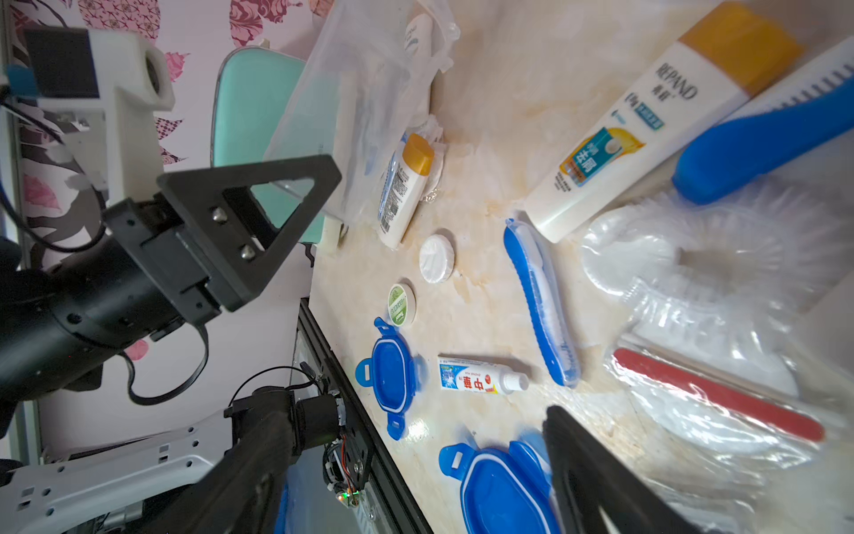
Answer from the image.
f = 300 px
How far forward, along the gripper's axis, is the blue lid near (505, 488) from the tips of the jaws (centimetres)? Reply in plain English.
To be level with the blue lid near (505, 488), the gripper must still advance 6.6 centimetres.

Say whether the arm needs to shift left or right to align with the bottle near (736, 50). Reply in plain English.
To bring the tool in line with the bottle near (736, 50), nudge it right.

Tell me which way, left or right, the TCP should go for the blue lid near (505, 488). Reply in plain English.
Horizontally, the blue lid near (505, 488) is offset from the gripper to the right.

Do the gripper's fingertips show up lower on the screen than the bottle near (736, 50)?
Yes.

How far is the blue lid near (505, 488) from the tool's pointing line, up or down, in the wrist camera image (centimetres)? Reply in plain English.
In the end effector frame, the vertical misalignment between the approach axis and the blue lid near (505, 488) is 15.6 centimetres down.

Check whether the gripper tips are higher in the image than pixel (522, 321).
No.

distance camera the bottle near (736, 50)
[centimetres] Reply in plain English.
The bottle near (736, 50) appears at a camera distance of 12.3 centimetres.

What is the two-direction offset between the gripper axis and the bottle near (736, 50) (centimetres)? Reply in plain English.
In the gripper's own frame, pointing the fingers straight at the bottle near (736, 50) calls for a shift of 13.1 centimetres right and 10.3 centimetres up.

